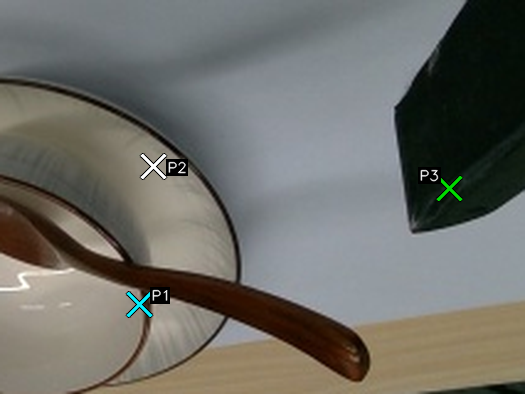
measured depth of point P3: 82 millimeters
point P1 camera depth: 199 millimeters
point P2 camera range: 225 millimeters
